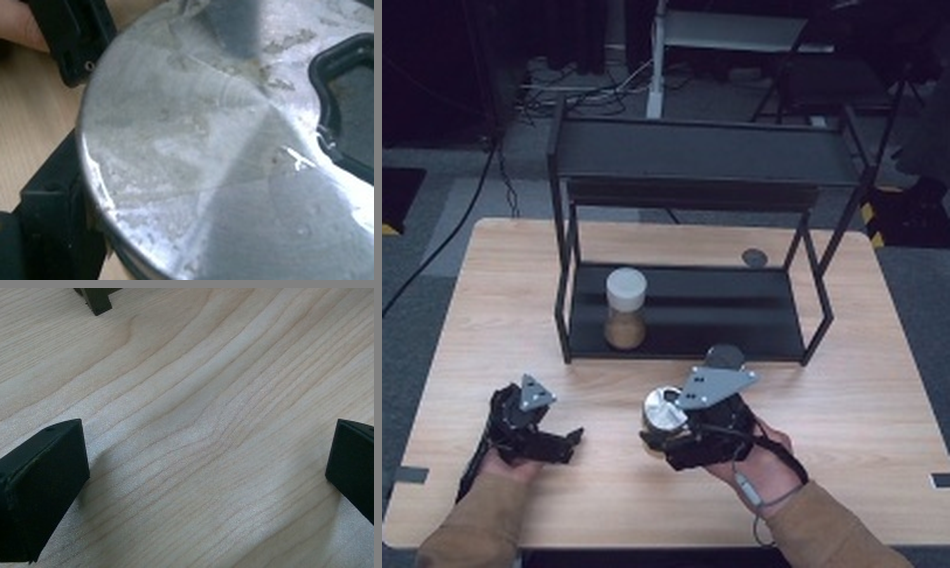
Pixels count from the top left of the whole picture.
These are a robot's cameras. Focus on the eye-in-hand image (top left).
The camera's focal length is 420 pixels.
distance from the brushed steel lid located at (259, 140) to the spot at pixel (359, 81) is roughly 23 millimetres
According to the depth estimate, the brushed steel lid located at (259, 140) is 71 millimetres from the camera.
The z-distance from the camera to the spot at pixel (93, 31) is 208 millimetres.
